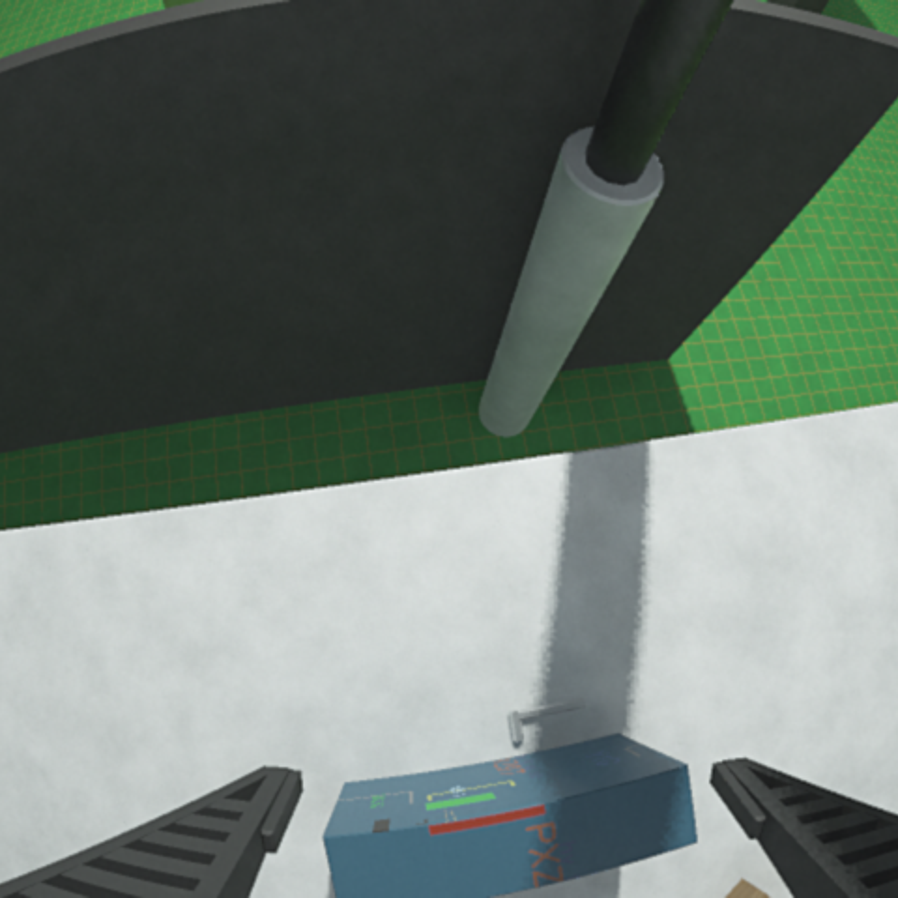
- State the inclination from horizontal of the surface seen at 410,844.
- 0°
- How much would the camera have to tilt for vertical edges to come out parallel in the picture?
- 74°
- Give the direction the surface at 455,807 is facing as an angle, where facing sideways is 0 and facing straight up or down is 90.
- 0°
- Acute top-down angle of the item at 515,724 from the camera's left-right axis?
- 8°
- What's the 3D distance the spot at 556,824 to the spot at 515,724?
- 0.111 metres
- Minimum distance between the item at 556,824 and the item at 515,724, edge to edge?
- 0.011 metres
